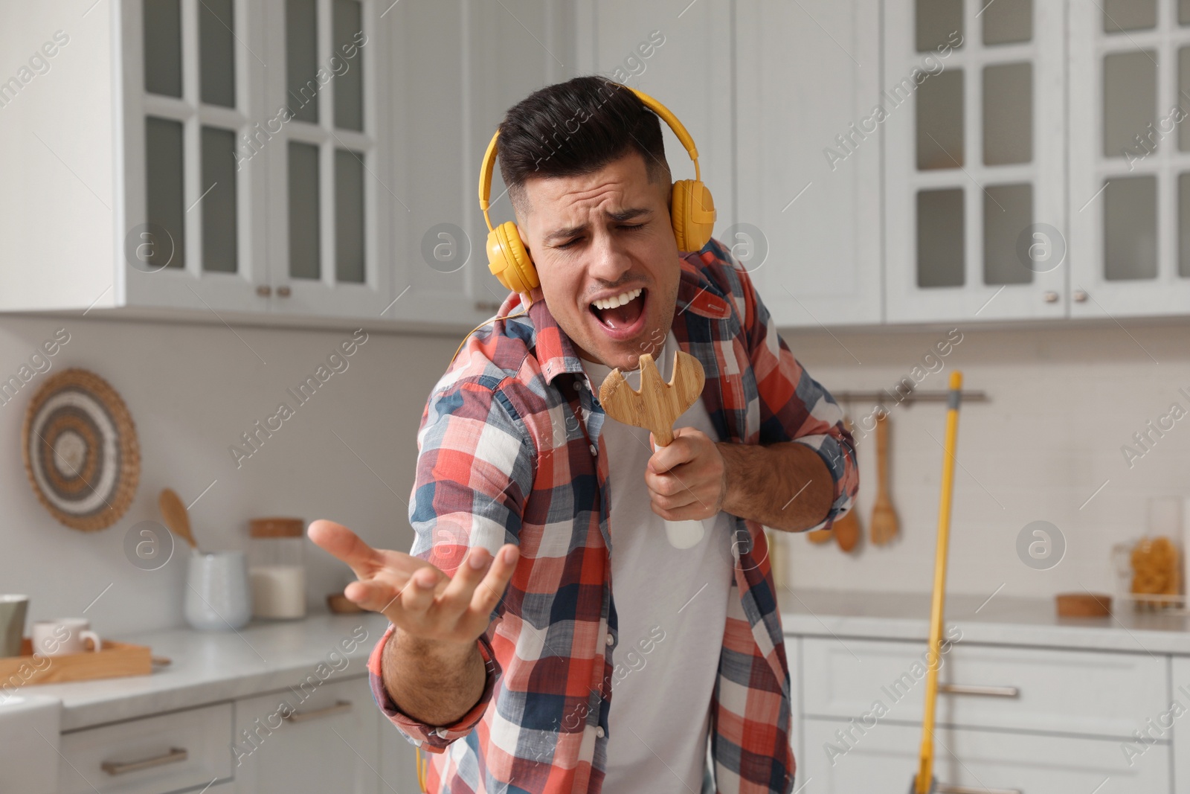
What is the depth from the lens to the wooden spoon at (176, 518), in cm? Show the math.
Edge pixels: (168, 488), (191, 548)
Physical size parallel to the image plane ~ 15.1 cm
Size in the image = sqrt((191 - 168)**2 + (548 - 488)**2) = 64 px
Focal length ~ 1100 px
Depth = focal length * physical size / size in the image = 1100 * 15.1 / 64 = 259.5 cm
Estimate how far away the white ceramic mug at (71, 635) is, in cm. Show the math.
Edge pixels: (32, 644), (100, 636)
Physical size parallel to the image plane ~ 12.8 cm
Size in the image = sqrt((100 - 32)**2 + (644 - 636)**2) = 68 px
Depth = focal length * physical size / size in the image = 1100 * 12.8 / 68 = 207.1 cm
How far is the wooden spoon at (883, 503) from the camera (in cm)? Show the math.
Edge pixels: (884, 412), (884, 545)
Physical size parallel to the image plane ~ 37.0 cm
Size in the image = 545 - 412 = 133 px
Depth = focal length * physical size / size in the image = 1100 * 37.0 / 133 = 306.0 cm
